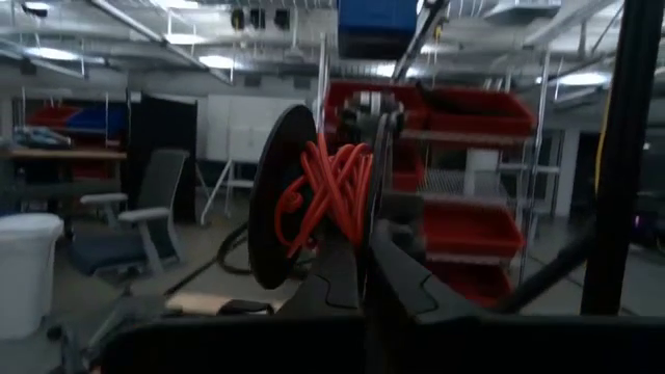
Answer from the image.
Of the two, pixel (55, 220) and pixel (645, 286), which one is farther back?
Pixel (645, 286)
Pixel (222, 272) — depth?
2.96 meters
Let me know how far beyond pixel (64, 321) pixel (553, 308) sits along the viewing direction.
0.81 meters
